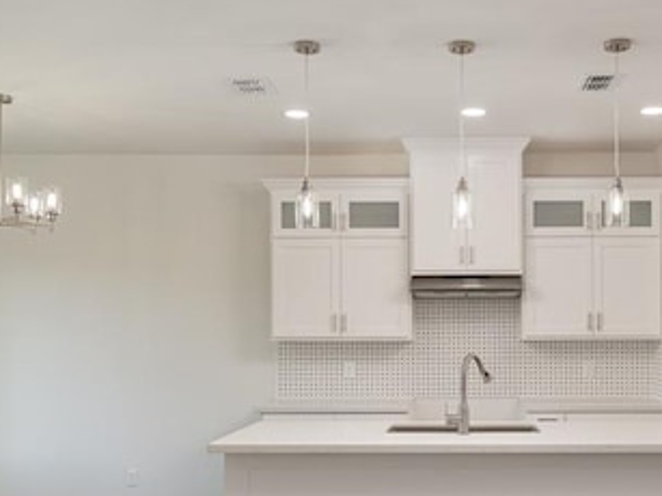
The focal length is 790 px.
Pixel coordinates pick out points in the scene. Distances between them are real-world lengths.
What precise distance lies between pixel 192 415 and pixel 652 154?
3.99 metres

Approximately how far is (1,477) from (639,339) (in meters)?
4.83

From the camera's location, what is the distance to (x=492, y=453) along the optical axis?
11.1ft

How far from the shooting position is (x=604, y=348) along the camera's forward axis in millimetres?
5645

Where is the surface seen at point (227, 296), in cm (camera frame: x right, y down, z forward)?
(-76, 38, 620)

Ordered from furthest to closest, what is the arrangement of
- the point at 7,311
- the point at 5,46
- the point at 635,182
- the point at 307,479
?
the point at 7,311 > the point at 635,182 > the point at 5,46 > the point at 307,479

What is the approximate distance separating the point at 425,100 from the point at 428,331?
1875 mm

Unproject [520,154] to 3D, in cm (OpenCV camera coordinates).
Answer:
(134, -66, 551)

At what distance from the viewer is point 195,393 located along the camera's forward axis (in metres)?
6.15

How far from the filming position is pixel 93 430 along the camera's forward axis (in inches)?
244

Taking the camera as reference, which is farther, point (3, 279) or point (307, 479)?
point (3, 279)

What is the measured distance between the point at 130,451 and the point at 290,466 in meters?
2.93

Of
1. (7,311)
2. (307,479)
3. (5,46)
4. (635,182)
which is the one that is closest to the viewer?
(307,479)

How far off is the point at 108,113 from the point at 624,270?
353 centimetres

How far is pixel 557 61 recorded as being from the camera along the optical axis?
13.0 feet

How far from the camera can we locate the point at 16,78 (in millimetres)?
4691

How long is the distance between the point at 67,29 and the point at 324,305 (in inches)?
99.0

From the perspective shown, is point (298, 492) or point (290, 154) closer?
point (298, 492)

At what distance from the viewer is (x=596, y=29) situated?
352 cm

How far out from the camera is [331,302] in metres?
5.70

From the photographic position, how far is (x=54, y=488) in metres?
6.20

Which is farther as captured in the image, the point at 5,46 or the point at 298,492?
the point at 5,46

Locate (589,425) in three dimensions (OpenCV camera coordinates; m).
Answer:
(1.33, 0.91, 3.87)
